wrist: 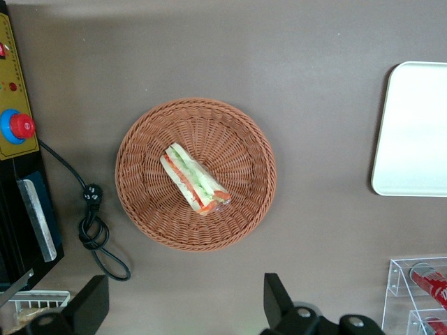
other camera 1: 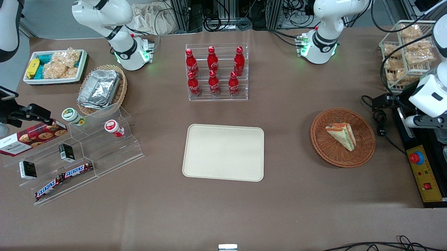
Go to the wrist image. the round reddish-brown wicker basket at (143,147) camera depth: 51 cm.
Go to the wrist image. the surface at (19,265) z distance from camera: 45 cm.
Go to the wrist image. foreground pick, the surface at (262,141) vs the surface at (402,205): The surface at (262,141).
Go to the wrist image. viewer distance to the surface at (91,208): 54 cm.
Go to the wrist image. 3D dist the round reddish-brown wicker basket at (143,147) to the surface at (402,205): 56 cm.
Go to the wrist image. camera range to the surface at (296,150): 55 cm.
